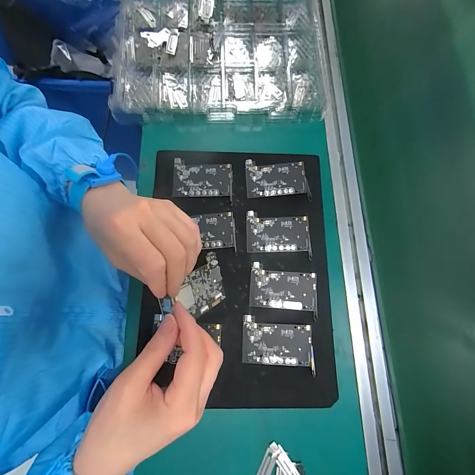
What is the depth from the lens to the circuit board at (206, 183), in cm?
35.8
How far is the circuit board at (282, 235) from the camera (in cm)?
34.3
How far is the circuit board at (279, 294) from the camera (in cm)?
32.5
